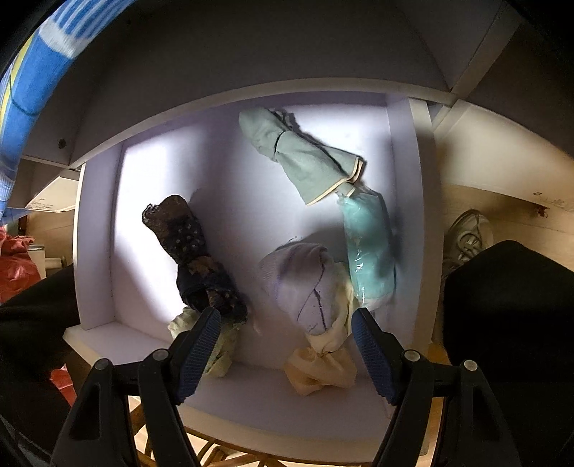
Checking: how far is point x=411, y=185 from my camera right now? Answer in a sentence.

Along the camera's viewing axis, point x=411, y=185 is 17 centimeters out.

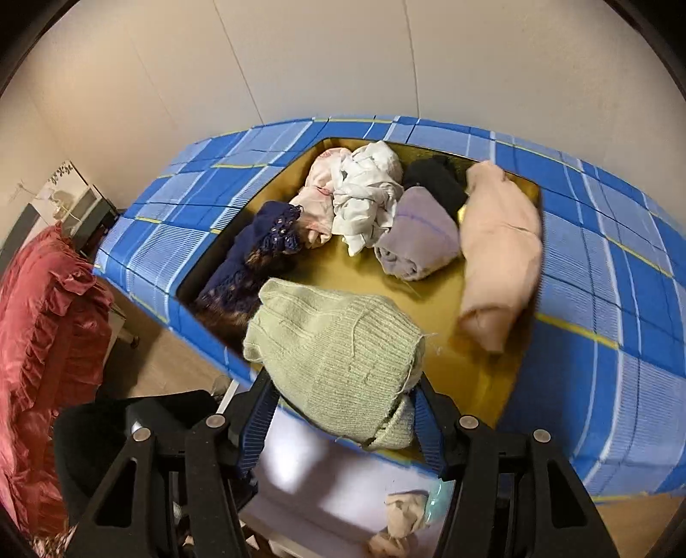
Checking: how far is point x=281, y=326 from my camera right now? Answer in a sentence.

Along the camera's viewing axis, point x=281, y=326 is 11 centimeters out.

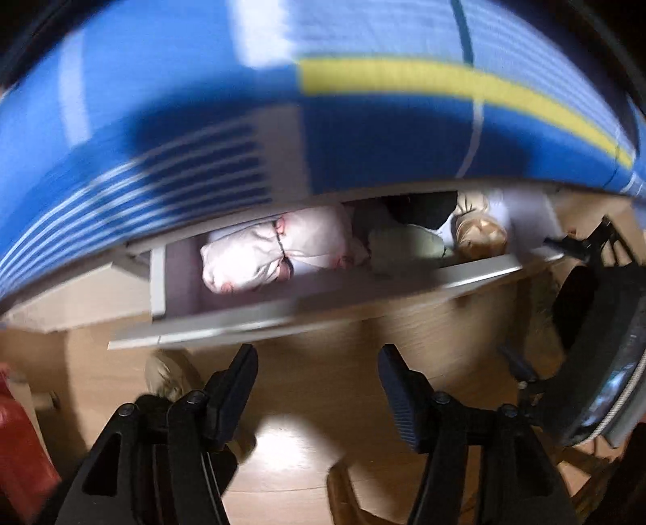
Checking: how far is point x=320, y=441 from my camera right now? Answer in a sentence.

Along the camera's viewing axis, point x=320, y=441 is 32 centimeters out.

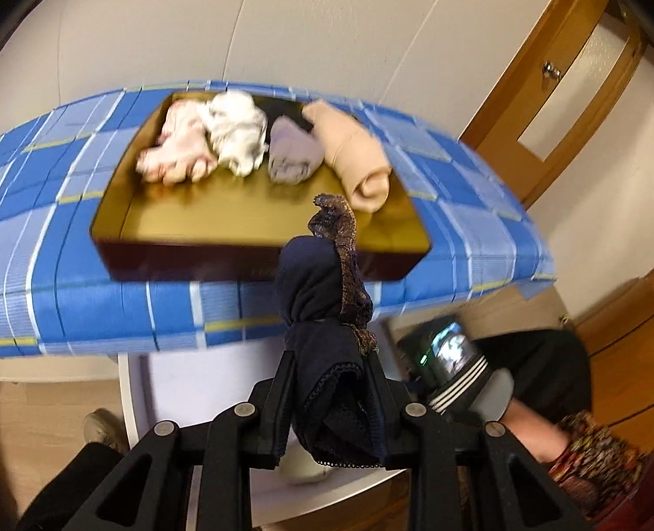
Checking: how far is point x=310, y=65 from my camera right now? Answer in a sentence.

Along the camera's viewing axis, point x=310, y=65 is 49 centimeters out.

